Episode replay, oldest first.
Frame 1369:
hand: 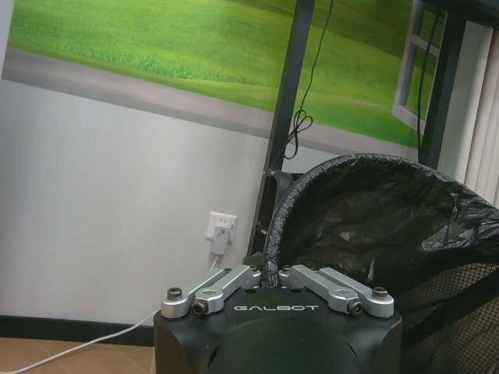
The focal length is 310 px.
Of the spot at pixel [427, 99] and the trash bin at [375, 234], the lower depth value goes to the trash bin at [375, 234].
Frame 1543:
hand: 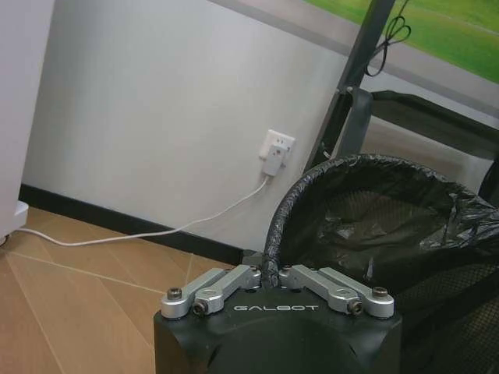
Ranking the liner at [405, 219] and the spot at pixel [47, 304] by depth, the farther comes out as the spot at pixel [47, 304].
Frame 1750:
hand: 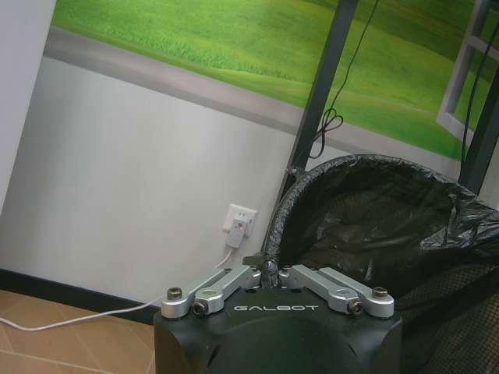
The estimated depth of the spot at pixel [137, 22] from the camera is 34 in.
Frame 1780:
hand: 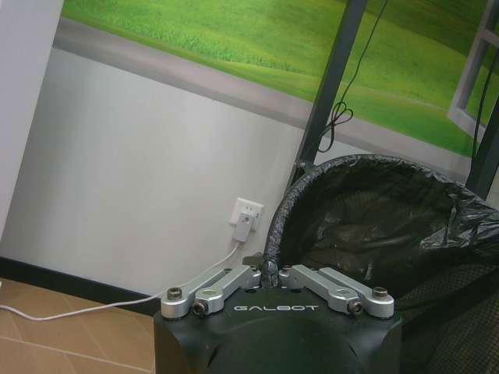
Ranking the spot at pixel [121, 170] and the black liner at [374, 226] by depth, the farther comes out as the spot at pixel [121, 170].
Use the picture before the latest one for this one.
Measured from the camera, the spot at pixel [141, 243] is 37 in away.
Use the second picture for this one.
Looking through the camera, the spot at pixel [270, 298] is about 5 in away.
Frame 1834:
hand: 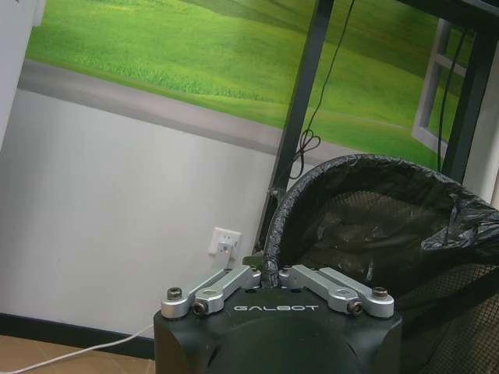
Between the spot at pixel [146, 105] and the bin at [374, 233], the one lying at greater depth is the spot at pixel [146, 105].
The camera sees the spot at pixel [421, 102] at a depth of 40 in.
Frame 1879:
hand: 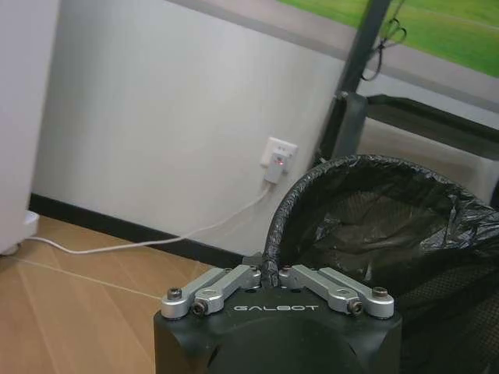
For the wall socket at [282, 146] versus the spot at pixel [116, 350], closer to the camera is the spot at pixel [116, 350].
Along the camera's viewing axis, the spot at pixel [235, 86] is 34 in out.
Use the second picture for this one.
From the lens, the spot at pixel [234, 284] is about 6 in away.
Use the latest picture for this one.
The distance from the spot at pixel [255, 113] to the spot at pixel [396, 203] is 26 in.
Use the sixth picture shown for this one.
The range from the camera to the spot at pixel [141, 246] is 37 in.
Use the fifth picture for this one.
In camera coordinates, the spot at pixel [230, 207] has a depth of 37 in.
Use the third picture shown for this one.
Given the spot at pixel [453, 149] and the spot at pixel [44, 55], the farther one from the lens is the spot at pixel [453, 149].
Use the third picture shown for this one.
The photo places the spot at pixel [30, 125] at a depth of 34 in.
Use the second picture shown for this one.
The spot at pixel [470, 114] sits 36 in from the camera.
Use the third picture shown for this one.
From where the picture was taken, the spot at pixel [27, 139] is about 34 in away.
